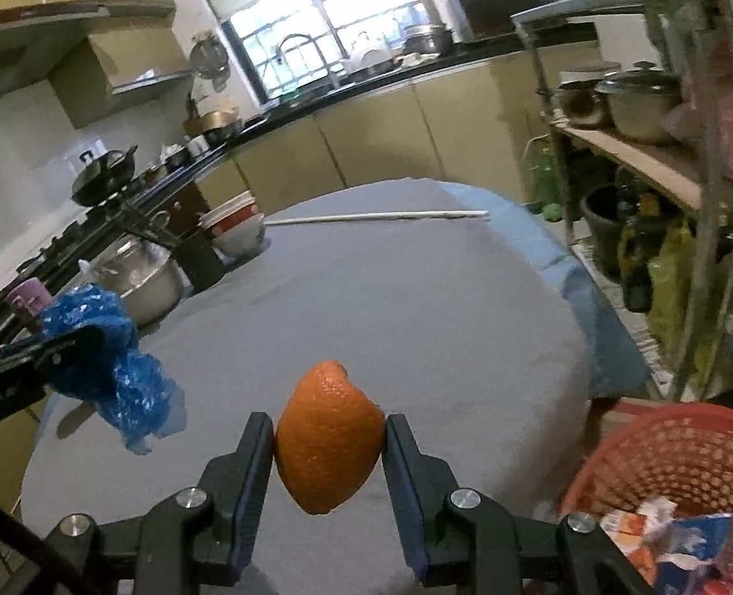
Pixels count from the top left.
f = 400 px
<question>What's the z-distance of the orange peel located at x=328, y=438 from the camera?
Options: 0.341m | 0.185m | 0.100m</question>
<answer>0.100m</answer>
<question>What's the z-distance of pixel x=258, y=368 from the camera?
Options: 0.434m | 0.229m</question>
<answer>0.434m</answer>
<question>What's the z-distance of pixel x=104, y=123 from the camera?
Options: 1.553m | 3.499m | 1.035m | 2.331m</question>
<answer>1.553m</answer>
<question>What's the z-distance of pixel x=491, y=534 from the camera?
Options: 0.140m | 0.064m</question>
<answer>0.064m</answer>
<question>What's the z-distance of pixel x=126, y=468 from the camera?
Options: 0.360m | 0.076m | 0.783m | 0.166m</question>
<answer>0.360m</answer>
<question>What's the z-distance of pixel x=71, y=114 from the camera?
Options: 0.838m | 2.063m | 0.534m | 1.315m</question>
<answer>1.315m</answer>
